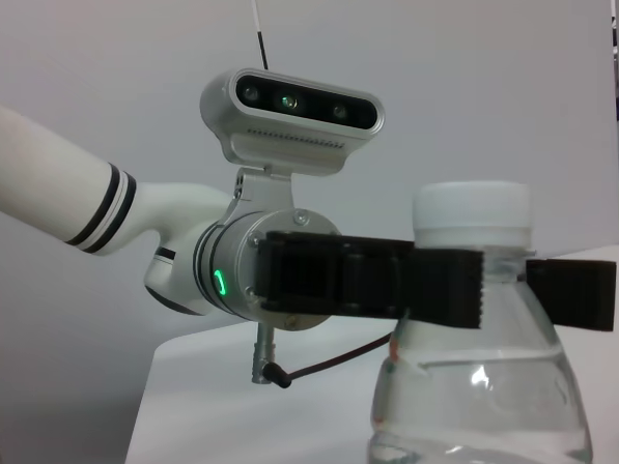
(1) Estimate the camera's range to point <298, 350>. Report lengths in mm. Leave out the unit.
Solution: 655
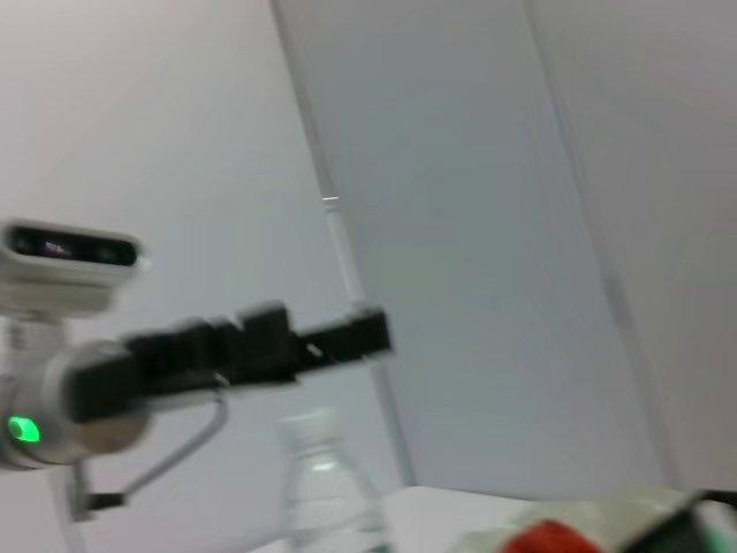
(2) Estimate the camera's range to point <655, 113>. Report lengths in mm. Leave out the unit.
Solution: 546
